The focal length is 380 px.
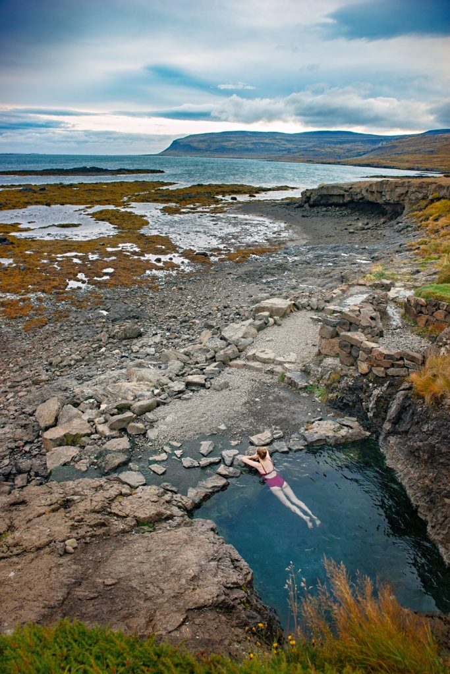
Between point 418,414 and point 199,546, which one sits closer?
point 199,546

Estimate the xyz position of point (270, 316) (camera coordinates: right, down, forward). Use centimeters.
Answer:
(224, -99, 1856)

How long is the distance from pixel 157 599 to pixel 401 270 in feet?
73.9

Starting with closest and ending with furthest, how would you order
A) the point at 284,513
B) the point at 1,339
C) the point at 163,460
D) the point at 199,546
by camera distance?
the point at 199,546, the point at 284,513, the point at 163,460, the point at 1,339

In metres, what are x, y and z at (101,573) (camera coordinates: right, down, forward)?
(-2.17, 4.18, 6.63)

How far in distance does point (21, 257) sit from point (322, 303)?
91.5 ft

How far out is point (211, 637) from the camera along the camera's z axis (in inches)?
218

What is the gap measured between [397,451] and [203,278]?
21.1 meters

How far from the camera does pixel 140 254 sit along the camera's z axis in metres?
35.3

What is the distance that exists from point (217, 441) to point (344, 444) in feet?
12.2

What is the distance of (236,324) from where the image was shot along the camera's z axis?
59.3ft

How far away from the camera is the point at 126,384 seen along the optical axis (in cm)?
1355

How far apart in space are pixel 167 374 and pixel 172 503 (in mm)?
6278

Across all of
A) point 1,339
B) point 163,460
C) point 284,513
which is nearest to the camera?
point 284,513

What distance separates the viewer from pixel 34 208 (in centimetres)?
6512

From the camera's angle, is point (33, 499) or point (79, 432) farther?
point (79, 432)

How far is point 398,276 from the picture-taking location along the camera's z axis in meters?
21.8

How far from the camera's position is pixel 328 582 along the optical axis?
7168mm

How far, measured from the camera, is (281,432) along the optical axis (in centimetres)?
1141

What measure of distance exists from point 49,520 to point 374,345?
34.4ft

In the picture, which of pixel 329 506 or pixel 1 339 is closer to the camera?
pixel 329 506

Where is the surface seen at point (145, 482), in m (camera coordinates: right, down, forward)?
(-2.01, 3.68, 9.48)

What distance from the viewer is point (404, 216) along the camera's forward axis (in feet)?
140
